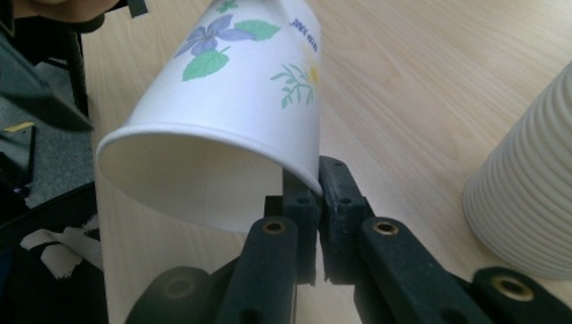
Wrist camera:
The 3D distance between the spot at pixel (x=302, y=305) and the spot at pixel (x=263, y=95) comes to 5 inches.
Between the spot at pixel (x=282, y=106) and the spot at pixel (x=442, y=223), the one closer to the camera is the spot at pixel (x=282, y=106).
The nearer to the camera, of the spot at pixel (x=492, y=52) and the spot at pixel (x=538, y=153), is the spot at pixel (x=538, y=153).
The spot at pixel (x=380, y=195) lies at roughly 8 inches from the camera.
